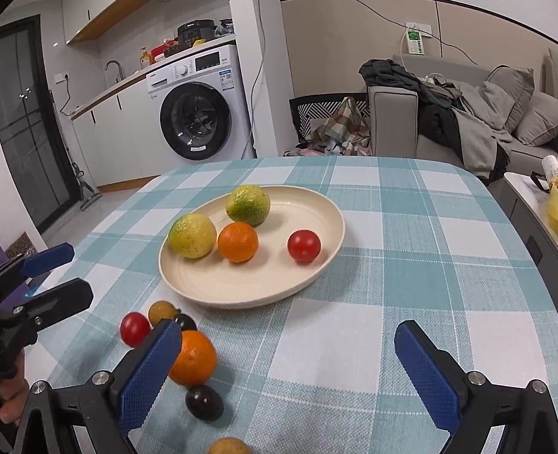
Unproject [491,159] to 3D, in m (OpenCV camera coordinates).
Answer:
(0.852, -0.304, 0.762)

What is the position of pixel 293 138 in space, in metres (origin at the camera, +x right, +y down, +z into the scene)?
(0.092, -0.591, 1.665)

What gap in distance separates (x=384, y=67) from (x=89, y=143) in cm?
226.9

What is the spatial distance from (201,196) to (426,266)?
352mm

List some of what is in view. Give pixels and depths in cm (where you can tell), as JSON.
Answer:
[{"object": "cream plate", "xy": [234, 299]}, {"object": "dark plum", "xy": [205, 402], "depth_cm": 12.6}]

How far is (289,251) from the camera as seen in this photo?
0.238 meters

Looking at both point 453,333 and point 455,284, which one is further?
point 455,284

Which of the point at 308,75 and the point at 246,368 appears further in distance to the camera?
the point at 308,75

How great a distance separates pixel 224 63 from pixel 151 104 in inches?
21.43

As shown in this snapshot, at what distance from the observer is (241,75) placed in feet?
3.888

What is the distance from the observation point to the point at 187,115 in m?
1.445

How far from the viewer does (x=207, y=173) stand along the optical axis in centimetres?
51.5

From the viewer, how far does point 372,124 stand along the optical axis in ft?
3.299

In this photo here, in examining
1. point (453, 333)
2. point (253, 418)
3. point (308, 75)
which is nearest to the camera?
point (253, 418)

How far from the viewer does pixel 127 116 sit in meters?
1.497

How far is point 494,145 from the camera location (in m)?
0.751

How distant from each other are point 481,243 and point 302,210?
0.218 meters

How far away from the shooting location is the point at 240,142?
1360 mm
